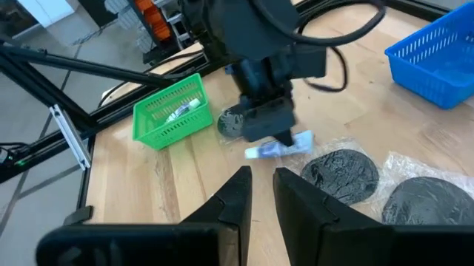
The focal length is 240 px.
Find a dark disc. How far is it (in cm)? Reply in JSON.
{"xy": [341, 172], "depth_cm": 31.2}
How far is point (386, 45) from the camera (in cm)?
43.4
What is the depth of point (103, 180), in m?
0.47
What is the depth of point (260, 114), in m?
0.25
